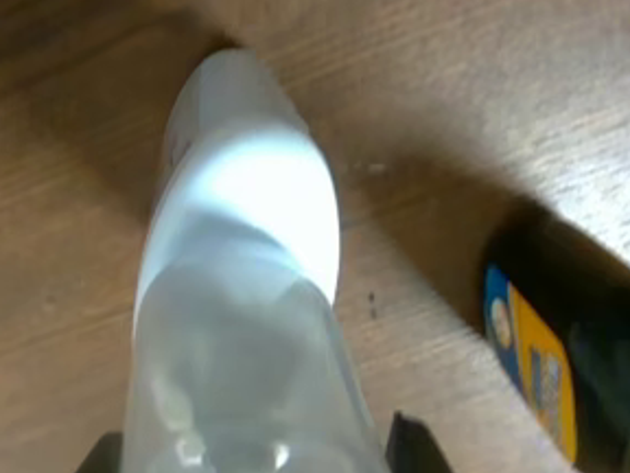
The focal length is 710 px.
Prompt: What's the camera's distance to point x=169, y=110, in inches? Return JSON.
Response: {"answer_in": 7.7}

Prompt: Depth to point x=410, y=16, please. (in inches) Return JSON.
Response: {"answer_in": 7.7}

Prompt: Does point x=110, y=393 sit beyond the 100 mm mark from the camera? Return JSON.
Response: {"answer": true}

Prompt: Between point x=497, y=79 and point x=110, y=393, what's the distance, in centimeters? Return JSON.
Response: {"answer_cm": 15.3}

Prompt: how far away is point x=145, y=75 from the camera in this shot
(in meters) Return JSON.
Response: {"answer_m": 0.190}

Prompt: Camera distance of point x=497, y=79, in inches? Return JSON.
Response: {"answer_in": 8.1}

